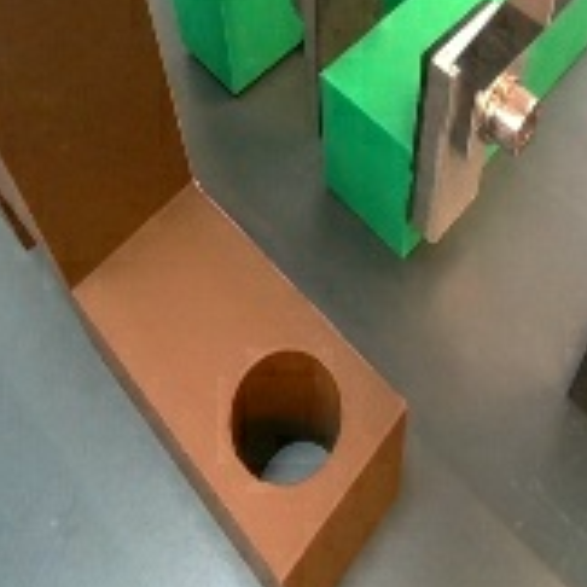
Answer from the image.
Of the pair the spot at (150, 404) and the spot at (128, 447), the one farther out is the spot at (128, 447).
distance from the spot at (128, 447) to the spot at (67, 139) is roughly 6 centimeters
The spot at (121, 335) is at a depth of 11 centimeters.
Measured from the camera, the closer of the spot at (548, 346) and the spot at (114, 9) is the spot at (114, 9).
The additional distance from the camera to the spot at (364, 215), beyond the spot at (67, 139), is 5 centimeters.
